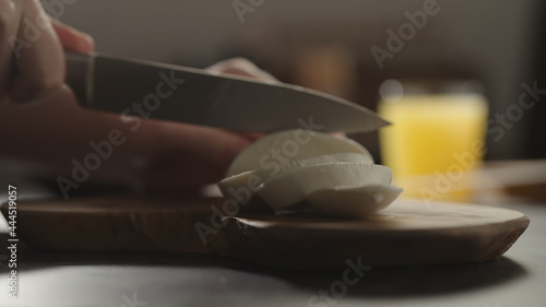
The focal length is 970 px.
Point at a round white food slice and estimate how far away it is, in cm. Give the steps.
Location: (280, 169)
Edges: (218, 187), (369, 156)
Apparent size = √((369 − 218)² + (187 − 156)²) = 154 px
True size ≈ 7.2 cm
Distance from the camera = focal length × true size ÷ apparent size = 970 × 7.2 ÷ 154 = 45.4 cm
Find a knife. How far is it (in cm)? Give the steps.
Location: (209, 96)
Edges: (67, 77), (388, 122)
Apparent size = √((388 − 67)² + (122 − 77)²) = 324 px
True size ≈ 17.8 cm
Distance from the camera = focal length × true size ÷ apparent size = 970 × 17.8 ÷ 324 = 53.3 cm
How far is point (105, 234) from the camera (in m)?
0.468
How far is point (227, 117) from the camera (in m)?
0.547
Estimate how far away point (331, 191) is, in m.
0.431
